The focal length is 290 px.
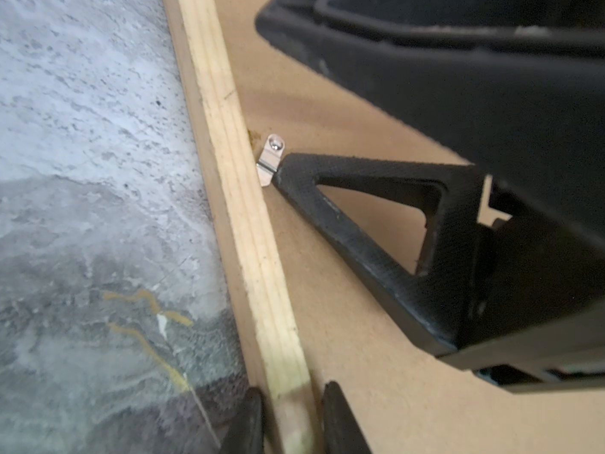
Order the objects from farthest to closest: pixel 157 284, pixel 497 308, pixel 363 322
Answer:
pixel 363 322 → pixel 157 284 → pixel 497 308

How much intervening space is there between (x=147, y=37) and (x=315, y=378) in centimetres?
14.2

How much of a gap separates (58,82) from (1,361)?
0.274 feet

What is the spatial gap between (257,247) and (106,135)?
0.217 feet

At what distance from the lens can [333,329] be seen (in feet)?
0.38

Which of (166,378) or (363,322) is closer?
(166,378)

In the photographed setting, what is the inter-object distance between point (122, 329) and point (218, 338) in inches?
1.19

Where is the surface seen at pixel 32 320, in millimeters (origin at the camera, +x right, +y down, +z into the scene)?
(-77, 25, 79)

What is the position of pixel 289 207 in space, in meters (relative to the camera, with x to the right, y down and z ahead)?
(-0.006, -0.007, 0.120)

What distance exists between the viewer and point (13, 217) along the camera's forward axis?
0.271 ft

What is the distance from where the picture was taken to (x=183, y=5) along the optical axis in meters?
0.10

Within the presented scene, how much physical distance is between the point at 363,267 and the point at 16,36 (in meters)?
0.14

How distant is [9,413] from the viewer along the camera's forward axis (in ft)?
0.23

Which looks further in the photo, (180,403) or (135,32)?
(135,32)

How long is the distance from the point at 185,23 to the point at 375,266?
4.03 inches

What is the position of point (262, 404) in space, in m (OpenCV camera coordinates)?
(-0.013, 0.051, 0.087)

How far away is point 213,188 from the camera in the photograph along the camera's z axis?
4.00 inches

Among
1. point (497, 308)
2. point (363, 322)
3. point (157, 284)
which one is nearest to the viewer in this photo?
point (497, 308)

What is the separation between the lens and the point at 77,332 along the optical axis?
8.3 centimetres

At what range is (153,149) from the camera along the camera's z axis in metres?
0.11

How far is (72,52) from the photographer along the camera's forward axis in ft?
0.34

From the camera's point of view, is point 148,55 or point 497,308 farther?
point 148,55

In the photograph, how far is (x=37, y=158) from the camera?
0.292 ft
